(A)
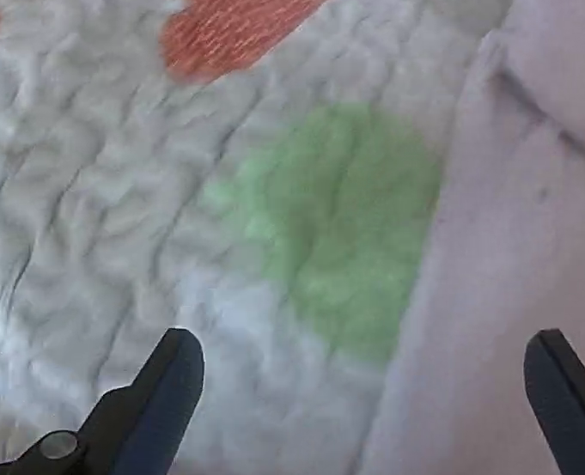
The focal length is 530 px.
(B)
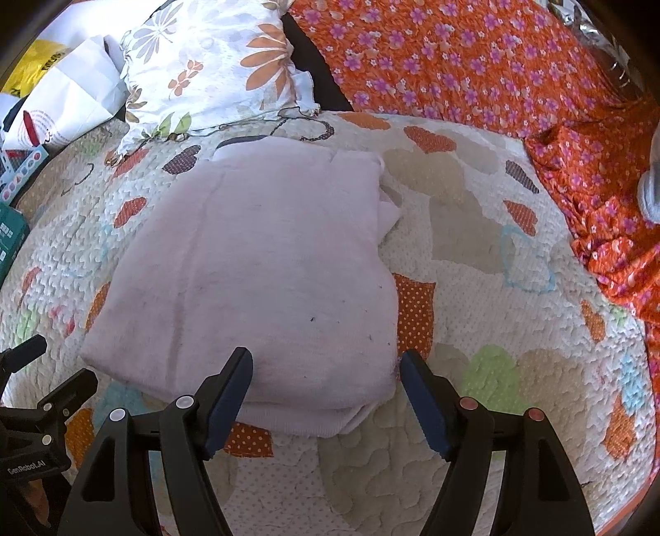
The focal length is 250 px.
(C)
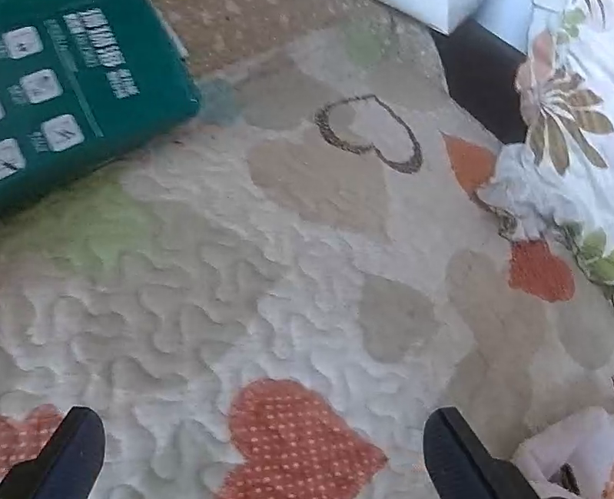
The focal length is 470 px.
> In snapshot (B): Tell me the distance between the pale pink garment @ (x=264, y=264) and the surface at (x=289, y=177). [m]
0.096 m
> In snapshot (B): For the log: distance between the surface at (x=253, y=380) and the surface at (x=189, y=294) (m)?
0.066 m
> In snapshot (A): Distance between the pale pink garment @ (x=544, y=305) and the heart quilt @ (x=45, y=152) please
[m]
0.195 m
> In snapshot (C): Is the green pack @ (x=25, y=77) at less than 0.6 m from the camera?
yes
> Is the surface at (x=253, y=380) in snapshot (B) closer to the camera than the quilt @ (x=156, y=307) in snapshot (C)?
yes
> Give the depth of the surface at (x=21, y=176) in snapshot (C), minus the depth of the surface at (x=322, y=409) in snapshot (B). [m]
0.098 m
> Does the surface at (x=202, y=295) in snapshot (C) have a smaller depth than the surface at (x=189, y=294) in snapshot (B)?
no
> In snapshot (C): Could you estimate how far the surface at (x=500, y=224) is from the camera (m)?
0.419 m
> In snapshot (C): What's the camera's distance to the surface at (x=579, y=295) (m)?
0.410 m
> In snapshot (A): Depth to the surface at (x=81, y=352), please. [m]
0.162 m
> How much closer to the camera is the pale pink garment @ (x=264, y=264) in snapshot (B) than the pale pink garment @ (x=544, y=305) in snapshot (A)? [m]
0.025 m
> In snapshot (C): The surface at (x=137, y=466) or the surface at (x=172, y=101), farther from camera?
the surface at (x=172, y=101)
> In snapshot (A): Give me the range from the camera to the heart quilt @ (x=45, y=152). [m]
0.179 m
